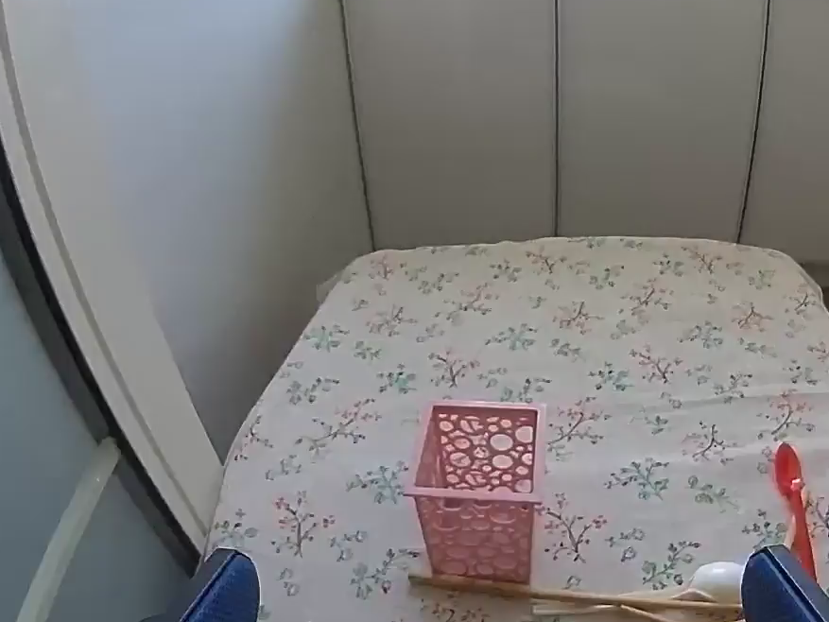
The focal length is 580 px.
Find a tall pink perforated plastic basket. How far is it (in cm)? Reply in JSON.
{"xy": [480, 457], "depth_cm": 40.3}
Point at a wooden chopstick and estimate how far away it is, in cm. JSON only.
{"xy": [423, 580], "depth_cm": 38.5}
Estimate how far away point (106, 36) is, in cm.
36.9
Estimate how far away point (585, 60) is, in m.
0.972
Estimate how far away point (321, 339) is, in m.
0.602
